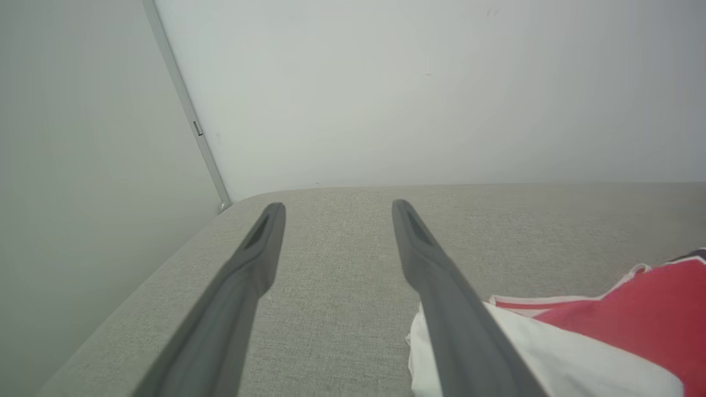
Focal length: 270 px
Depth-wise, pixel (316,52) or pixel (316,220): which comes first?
Pixel (316,220)
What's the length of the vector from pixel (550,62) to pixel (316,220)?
50.3 cm
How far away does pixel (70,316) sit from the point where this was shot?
39.0 cm
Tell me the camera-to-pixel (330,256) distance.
31.2 cm
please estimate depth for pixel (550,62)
47.4 cm
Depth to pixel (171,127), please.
59.3 cm
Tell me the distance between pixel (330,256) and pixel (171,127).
52.1 cm
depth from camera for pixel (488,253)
27.9 cm
